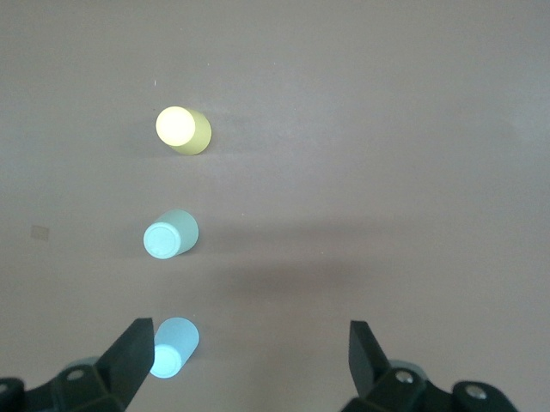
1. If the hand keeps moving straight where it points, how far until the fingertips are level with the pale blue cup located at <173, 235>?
12.9 inches
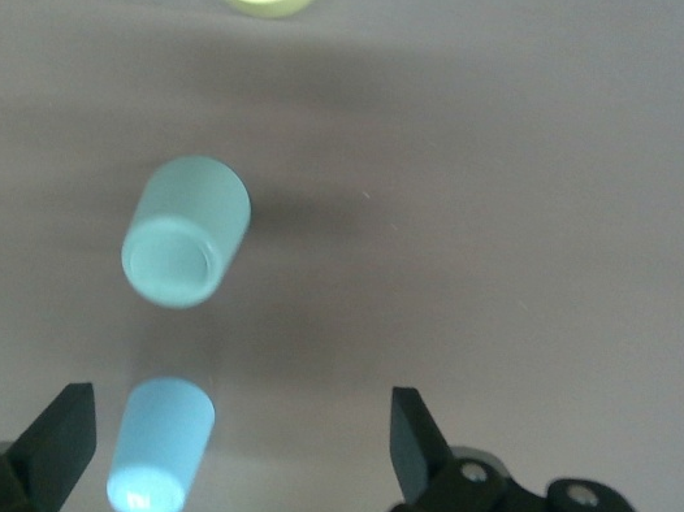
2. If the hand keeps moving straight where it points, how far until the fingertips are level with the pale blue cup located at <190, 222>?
4.3 inches
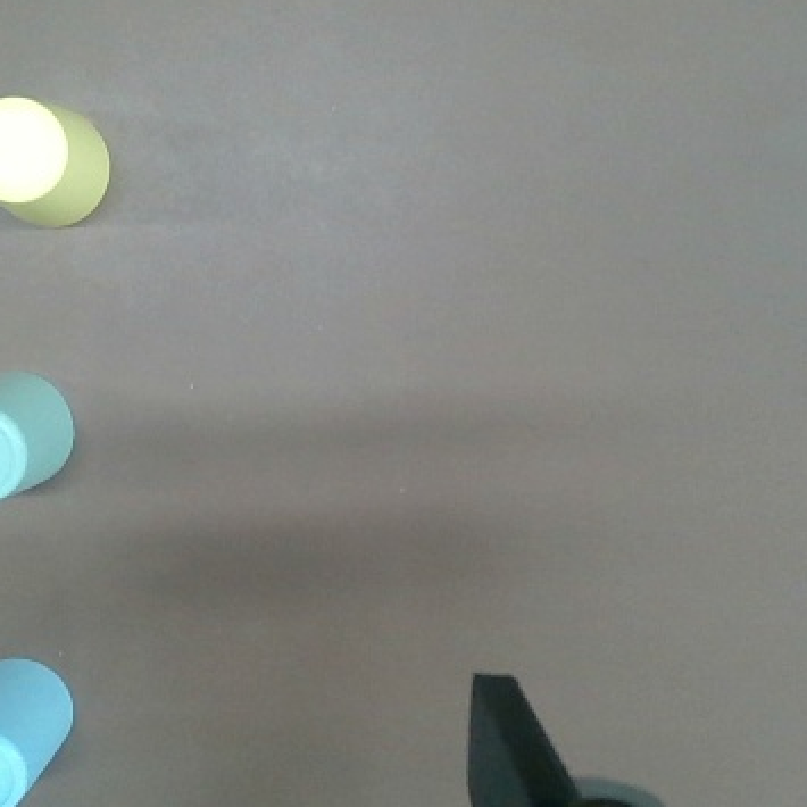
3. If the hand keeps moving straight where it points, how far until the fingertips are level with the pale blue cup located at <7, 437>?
12.8 inches
